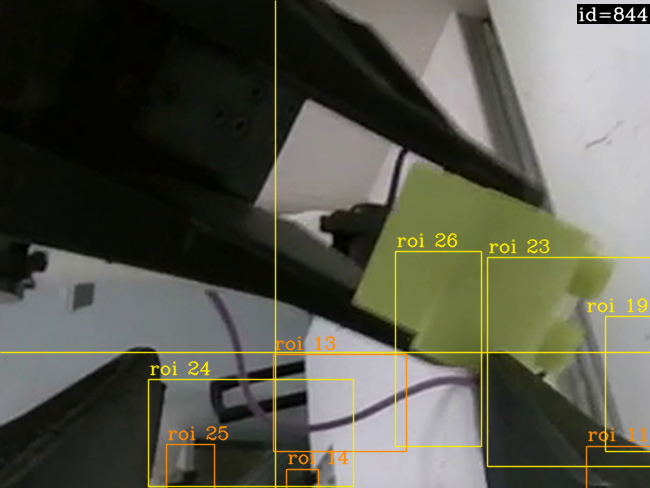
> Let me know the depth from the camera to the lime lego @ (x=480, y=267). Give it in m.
0.165 metres.
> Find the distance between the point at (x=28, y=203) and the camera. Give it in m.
0.170 metres.
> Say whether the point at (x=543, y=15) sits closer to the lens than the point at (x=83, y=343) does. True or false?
True.
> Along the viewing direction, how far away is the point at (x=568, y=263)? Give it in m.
0.161 metres.
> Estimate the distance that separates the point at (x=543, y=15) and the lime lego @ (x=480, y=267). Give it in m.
0.520 metres.
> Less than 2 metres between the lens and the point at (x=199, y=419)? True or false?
False.
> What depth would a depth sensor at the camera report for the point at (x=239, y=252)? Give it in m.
0.178 metres.
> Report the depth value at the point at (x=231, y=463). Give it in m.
3.117 metres.
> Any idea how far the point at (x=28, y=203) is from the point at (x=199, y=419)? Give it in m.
3.023 metres.
